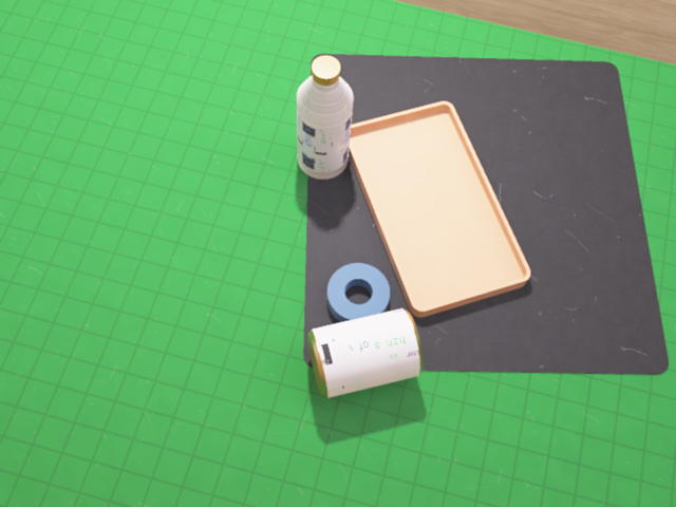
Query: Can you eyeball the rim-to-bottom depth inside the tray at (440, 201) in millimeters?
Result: 15
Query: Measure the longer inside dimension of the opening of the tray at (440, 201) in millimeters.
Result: 253
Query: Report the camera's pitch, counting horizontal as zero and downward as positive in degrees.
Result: 64
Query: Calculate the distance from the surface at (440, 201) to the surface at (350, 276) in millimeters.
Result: 157
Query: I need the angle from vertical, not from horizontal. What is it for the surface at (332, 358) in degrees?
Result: 75
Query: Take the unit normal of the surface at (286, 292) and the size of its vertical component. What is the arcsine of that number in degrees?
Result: 90
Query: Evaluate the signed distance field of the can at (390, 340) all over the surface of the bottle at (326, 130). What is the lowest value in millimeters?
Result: 203
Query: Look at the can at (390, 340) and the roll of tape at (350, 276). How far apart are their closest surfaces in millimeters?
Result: 9
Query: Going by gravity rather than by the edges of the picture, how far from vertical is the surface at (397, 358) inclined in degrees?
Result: 51
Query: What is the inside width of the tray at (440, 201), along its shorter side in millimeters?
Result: 138
